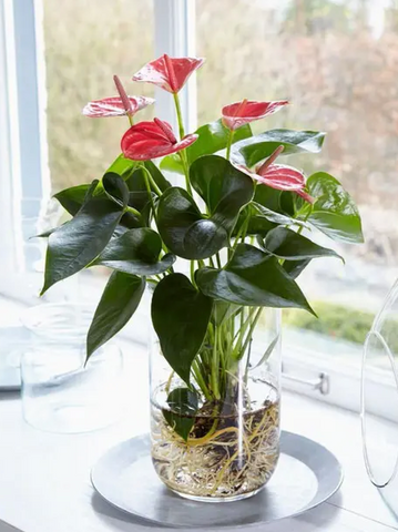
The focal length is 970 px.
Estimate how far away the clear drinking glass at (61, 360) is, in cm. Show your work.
Edges: (71, 303), (71, 433)
Real size ≈ 19.0 cm
Size in the image = 433 − 303 = 130 px
Distance from the camera = focal length × real size / size in the image = 970 × 19.0 / 130 = 141.8 cm
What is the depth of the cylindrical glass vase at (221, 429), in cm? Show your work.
Edges: (236, 315), (236, 499)
Real size ≈ 19.6 cm
Size in the image = 499 − 315 = 184 px
Distance from the camera = focal length × real size / size in the image = 970 × 19.6 / 184 = 103.3 cm
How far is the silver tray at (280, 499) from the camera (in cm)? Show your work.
Edges: (92, 483), (342, 477)
Real size ≈ 28.6 cm
Size in the image = √((342 − 92)² + (483 − 477)²) = 250 px
Distance from the camera = focal length × real size / size in the image = 970 × 28.6 / 250 = 111.0 cm
